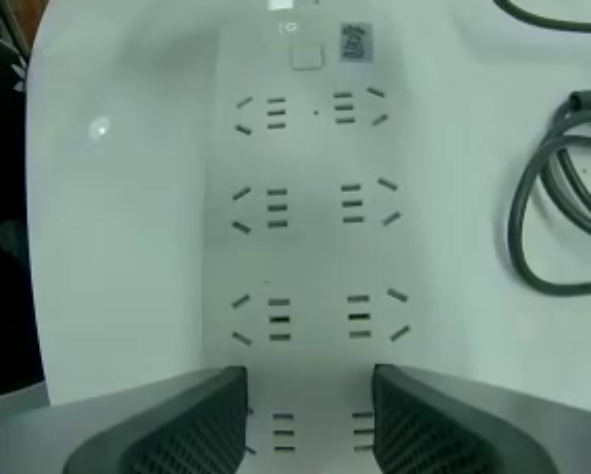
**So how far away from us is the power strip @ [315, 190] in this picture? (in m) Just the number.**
0.121

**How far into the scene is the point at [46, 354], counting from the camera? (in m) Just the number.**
0.156

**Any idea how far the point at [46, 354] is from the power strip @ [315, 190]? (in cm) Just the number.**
18.3

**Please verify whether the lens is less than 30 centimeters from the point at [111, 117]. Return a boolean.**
True

